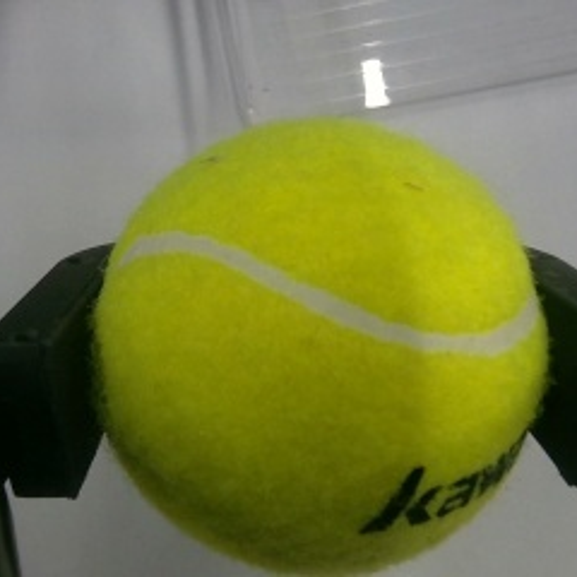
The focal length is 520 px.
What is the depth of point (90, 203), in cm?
20.6
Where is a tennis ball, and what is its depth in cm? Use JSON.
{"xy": [320, 342], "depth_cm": 6.4}
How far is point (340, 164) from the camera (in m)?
0.073
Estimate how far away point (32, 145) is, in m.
0.213
